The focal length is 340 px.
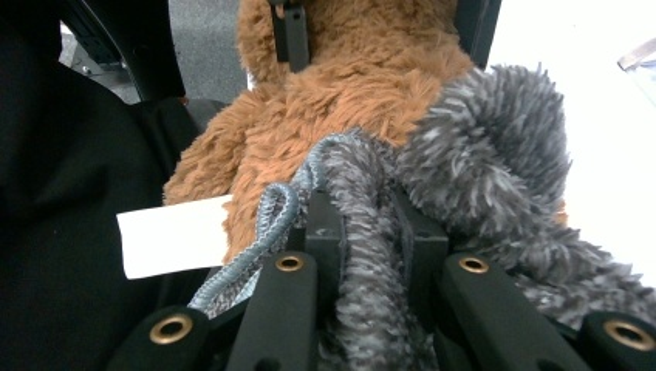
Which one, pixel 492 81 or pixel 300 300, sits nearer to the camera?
pixel 300 300

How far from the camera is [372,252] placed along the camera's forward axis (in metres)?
0.082

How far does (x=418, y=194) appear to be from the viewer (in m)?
0.088

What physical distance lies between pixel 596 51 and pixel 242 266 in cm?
32.5

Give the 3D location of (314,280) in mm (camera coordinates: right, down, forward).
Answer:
(-3, 19, 67)

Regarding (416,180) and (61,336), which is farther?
(61,336)

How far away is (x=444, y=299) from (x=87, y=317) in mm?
259

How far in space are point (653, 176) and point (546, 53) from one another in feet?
0.397

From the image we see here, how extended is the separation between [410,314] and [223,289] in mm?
51

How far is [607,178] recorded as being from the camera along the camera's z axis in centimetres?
22.0

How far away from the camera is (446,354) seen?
65mm

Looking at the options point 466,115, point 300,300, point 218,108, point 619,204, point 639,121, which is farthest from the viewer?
point 218,108

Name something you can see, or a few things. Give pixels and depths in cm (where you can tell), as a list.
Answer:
- white label (175,235)
- thin braided grey cord (271,224)
- grey scarf (372,255): 8.2 cm

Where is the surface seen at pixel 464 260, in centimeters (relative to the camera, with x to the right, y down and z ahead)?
(3.0, 1.6, 7.3)

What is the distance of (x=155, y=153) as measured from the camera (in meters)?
0.316

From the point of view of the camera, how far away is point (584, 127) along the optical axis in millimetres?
239

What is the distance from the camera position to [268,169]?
152 mm

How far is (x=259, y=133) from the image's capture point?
6.44 inches
